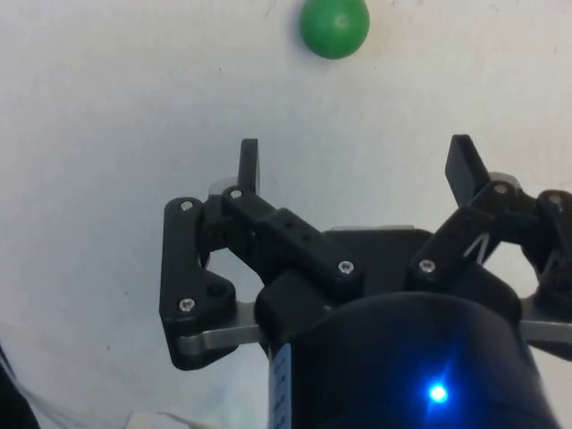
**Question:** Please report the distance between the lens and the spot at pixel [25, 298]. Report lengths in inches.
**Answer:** 21.5

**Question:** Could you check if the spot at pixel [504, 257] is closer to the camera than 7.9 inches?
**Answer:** no

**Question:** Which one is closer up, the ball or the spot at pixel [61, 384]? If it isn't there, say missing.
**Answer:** ball

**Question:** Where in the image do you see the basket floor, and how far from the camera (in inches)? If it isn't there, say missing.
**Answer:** missing

